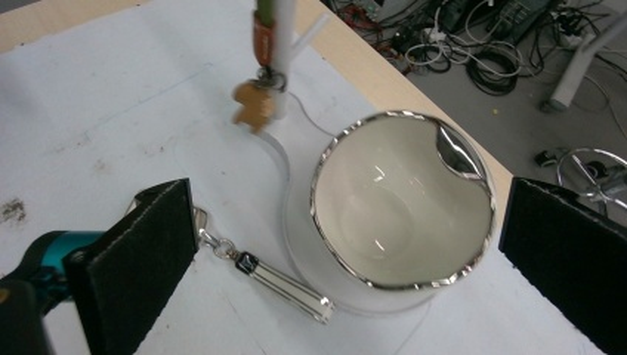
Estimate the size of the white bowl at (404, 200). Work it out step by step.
Actual size ≈ 15.9 cm
Edges: (374, 311), (425, 117)
Size in the image = sqrt((425 - 374)^2 + (311 - 117)^2) = 201 px
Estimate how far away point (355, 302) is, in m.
0.261
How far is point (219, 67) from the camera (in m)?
0.358
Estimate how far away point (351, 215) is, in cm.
28.8
